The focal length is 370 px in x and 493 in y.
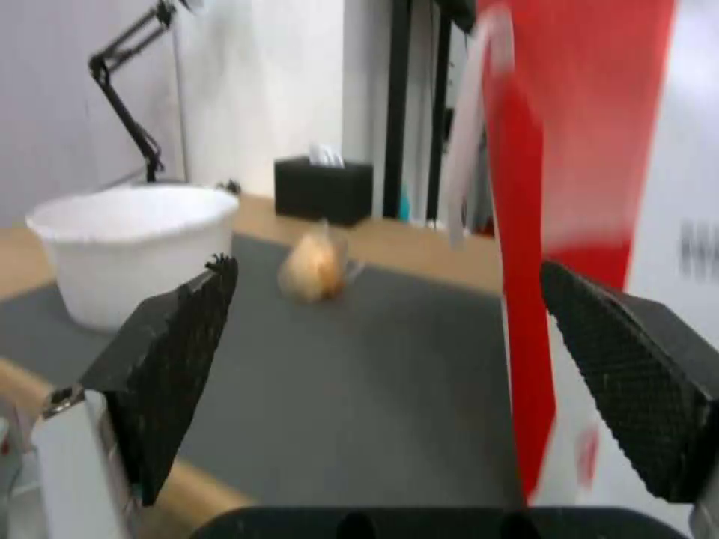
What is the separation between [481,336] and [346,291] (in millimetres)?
199

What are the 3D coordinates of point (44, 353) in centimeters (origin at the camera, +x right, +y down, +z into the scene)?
(-35.0, 7.3, 40.2)

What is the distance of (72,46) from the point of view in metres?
1.131

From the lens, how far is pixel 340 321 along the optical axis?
476mm

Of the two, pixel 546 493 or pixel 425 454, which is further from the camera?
pixel 425 454

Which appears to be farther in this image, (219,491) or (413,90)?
(413,90)

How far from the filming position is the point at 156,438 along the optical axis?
78mm

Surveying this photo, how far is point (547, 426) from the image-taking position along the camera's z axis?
0.212m

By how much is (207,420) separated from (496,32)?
32.6 cm

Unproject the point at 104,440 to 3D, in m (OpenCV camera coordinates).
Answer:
(-0.046, 0.024, 0.066)

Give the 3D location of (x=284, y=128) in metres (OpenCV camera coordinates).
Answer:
(-0.201, -0.274, 0.967)

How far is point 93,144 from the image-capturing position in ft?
3.953

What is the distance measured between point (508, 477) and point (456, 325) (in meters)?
0.199

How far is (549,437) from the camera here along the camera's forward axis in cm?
21.1

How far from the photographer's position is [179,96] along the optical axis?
107.8cm

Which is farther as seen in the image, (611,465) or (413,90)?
(413,90)

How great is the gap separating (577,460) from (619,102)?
13.6cm

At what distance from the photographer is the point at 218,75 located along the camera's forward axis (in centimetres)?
102.1

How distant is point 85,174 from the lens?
4.081 ft

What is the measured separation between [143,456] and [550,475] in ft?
0.711

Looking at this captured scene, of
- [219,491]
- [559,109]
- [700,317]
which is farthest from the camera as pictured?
[219,491]

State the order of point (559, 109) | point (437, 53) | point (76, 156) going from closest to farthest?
point (559, 109)
point (76, 156)
point (437, 53)

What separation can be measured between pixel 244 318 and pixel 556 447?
0.374m
